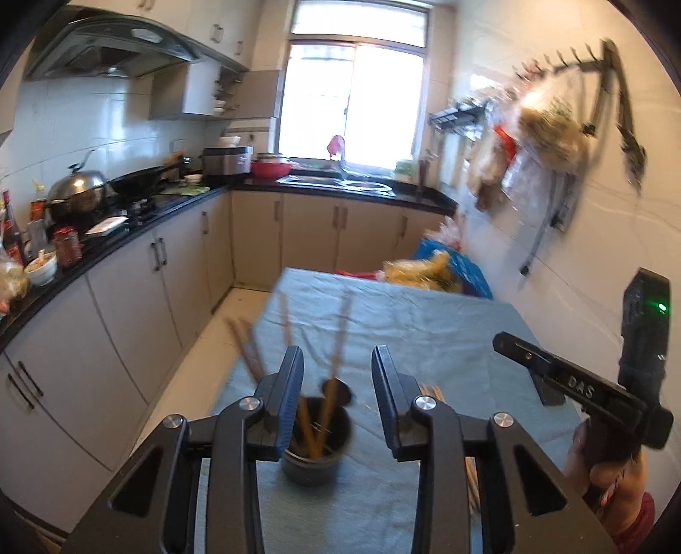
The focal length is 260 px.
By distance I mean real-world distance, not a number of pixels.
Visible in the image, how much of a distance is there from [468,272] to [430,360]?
2.250ft

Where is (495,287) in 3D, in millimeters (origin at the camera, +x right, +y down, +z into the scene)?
(664, 7, 967)

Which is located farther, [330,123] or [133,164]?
[330,123]

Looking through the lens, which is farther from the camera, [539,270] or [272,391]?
[539,270]

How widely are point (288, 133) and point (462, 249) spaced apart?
1.642 metres

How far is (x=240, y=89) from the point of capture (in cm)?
156.7

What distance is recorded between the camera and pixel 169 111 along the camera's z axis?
3.439 ft

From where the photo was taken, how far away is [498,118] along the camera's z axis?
2.291 feet

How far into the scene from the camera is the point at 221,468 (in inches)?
1.99

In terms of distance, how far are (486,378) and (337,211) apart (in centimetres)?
130.8

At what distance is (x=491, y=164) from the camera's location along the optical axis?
2.858 feet

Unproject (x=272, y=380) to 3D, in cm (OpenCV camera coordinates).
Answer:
(-2.6, 3.7, 9.6)

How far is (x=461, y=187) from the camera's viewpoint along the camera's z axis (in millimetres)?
1392

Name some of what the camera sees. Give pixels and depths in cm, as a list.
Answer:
- chopsticks (324, 409): 25.7 cm
- dark cup (317, 452): 24.7 cm
- blue tablecloth (426, 341): 52.1 cm

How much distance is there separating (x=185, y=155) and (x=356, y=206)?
140.5 cm

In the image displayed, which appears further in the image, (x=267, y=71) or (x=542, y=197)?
(x=267, y=71)

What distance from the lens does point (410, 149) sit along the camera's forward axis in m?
1.866

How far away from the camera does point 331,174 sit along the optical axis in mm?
1915
